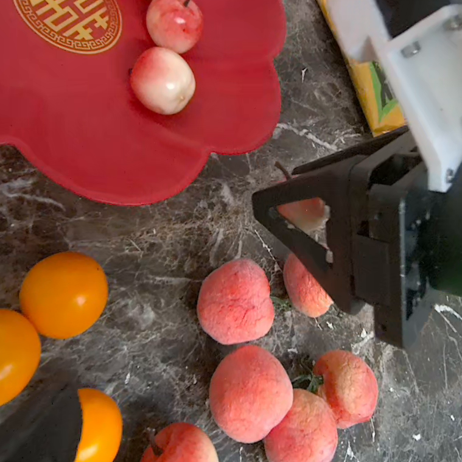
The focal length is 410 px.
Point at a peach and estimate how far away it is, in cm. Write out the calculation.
Pixel: (252, 395)
Opposite edges: (219, 364), (278, 423)
Apparent size = √((278 − 219)² + (423 − 364)²) = 83 px
Real size ≈ 3.9 cm
Distance = focal length × real size / apparent size = 410 × 3.9 / 83 = 19.3 cm
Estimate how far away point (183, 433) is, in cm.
18.3
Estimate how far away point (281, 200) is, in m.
0.214
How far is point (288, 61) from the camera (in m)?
0.366
